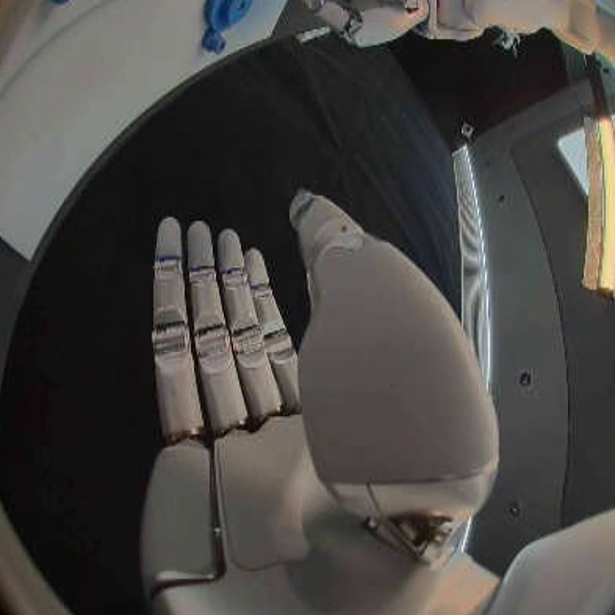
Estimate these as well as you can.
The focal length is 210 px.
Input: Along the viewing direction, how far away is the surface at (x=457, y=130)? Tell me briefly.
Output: The surface at (x=457, y=130) appears at a camera distance of 188.9 cm.
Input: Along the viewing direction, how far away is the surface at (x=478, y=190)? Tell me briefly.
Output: The surface at (x=478, y=190) appears at a camera distance of 175.4 cm.
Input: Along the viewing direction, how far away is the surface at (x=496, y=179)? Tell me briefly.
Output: The surface at (x=496, y=179) appears at a camera distance of 154.6 cm.
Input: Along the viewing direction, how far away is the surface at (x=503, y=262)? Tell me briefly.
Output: The surface at (x=503, y=262) appears at a camera distance of 138.2 cm.
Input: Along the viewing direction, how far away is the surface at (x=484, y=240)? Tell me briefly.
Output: The surface at (x=484, y=240) appears at a camera distance of 160.4 cm.
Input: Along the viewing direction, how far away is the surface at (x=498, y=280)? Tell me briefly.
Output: The surface at (x=498, y=280) appears at a camera distance of 139.6 cm.
